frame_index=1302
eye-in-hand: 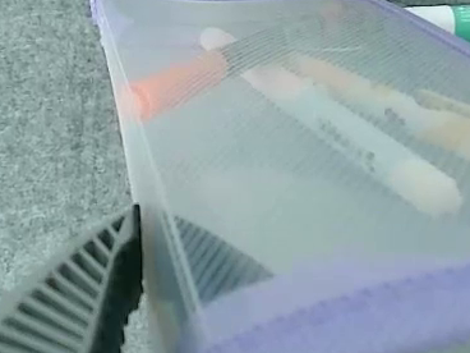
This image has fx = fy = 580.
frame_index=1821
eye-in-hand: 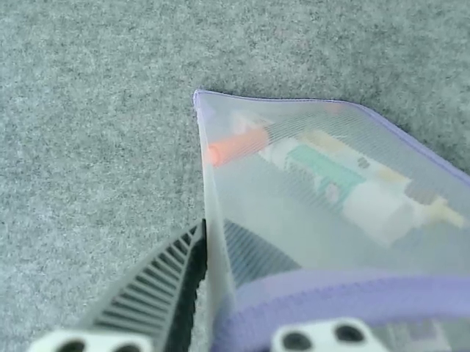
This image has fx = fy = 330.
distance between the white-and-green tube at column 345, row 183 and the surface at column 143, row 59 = 189 mm
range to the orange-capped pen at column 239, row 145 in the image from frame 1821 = 225 mm
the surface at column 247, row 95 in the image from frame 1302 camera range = 181 mm
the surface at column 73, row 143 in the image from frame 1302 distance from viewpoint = 267 mm
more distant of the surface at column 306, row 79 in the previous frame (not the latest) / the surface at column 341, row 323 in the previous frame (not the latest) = The surface at column 306, row 79 in the previous frame (not the latest)
